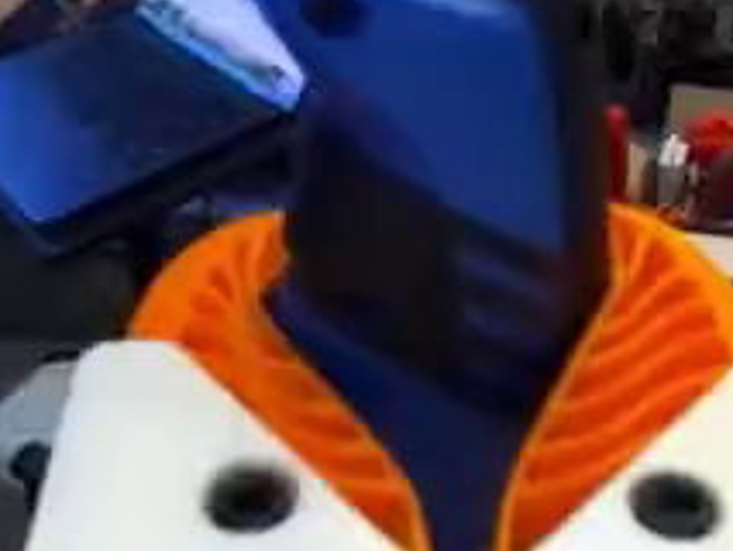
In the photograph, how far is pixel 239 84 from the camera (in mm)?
1128

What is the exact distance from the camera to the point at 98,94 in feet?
3.69

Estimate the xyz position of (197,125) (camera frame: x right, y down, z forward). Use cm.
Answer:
(-14.2, -12.8, 106.3)

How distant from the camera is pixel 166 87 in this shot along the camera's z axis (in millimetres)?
1129

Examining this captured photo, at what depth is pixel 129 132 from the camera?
106.6 cm

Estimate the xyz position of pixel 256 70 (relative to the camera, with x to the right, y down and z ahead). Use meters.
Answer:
(-0.098, -0.184, 1.119)

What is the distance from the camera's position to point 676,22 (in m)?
2.86

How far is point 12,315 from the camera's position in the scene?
7.851 feet

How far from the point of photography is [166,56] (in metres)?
1.18

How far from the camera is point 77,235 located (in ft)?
3.13

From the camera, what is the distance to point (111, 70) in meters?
1.16
